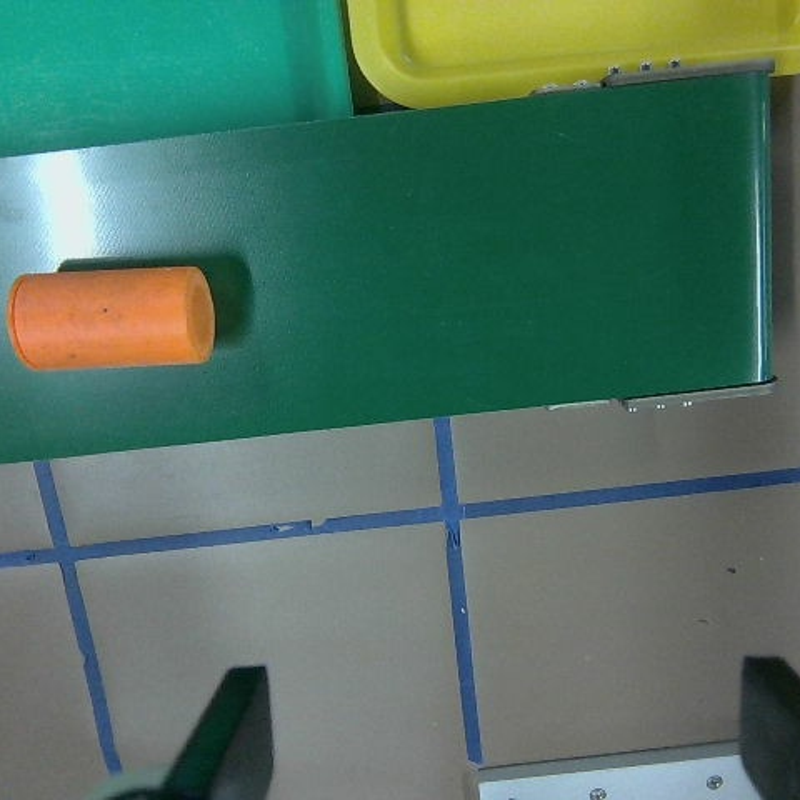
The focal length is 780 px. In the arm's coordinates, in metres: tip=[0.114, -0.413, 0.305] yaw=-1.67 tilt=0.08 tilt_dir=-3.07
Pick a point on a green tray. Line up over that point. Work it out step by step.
Green tray: pixel (12, 75)
Going straight down, the gripper lands at: (457, 400)
Offset right in the image ≈ -0.239 m
Offset up in the image ≈ 0.186 m
Image right, in the arm's axes = (cos(yaw), sin(yaw)) = (cos(-1.67), sin(-1.67)) = (-0.099, -0.995)
Image up, in the arm's axes = (-sin(yaw), cos(yaw)) = (0.995, -0.099)
Move = offset right · image right + offset up · image up = -0.239 · (-0.099, -0.995) + 0.186 · (0.995, -0.099) = (0.209, 0.219) m
New position = tip + move = (0.114, -0.413) + (0.209, 0.219) = (0.323, -0.194) m
Length of the move = √(0.209² + 0.219²) = 0.303 m
Lined up to begin with (within 0.02 m)? 0.303 ≥ 0.02, so no
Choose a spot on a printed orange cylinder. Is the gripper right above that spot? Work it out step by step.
Printed orange cylinder: pixel (100, 317)
Going straight down, the gripper lands at: (457, 400)
Offset right in the image ≈ -0.164 m
Offset up in the image ≈ 0.061 m
Image right, in the arm's axes = (cos(yaw), sin(yaw)) = (cos(-1.67), sin(-1.67)) = (-0.099, -0.995)
Image up, in the arm's axes = (-sin(yaw), cos(yaw)) = (0.995, -0.099)
Move = offset right · image right + offset up · image up = -0.164 · (-0.099, -0.995) + 0.061 · (0.995, -0.099) = (0.077, 0.157) m
New position = tip + move = (0.114, -0.413) + (0.077, 0.157) = (0.191, -0.256) m
Length of the move = √(0.077² + 0.157²) = 0.175 m
Lined up (within 0.02 m)? 0.175 ≥ 0.02, so no
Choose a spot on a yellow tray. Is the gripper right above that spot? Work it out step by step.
Yellow tray: pixel (427, 50)
Going straight down, the gripper lands at: (457, 400)
Offset right in the image ≈ -0.014 m
Offset up in the image ≈ 0.195 m
Image right, in the arm's axes = (cos(yaw), sin(yaw)) = (cos(-1.67), sin(-1.67)) = (-0.099, -0.995)
Image up, in the arm's axes = (-sin(yaw), cos(yaw)) = (0.995, -0.099)
Move = offset right · image right + offset up · image up = -0.014 · (-0.099, -0.995) + 0.195 · (0.995, -0.099) = (0.195, -0.005) m
New position = tip + move = (0.114, -0.413) + (0.195, -0.005) = (0.309, -0.418) m
Length of the move = √(0.195² + (-0.005)²) = 0.195 m
Lined up (within 0.02 m)? 0.195 ≥ 0.02, so no
